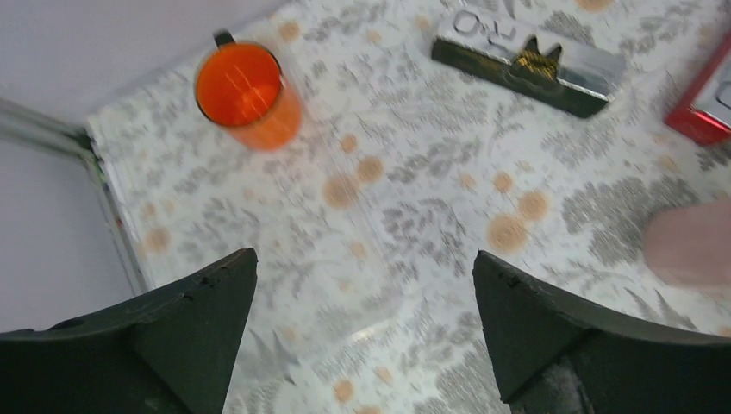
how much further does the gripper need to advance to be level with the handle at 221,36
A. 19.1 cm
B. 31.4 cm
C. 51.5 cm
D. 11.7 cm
B
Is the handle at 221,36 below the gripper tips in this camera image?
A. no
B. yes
A
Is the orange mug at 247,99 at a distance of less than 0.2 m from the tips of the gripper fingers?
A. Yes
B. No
B
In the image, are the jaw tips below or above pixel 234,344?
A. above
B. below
A
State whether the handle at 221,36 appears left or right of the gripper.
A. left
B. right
A
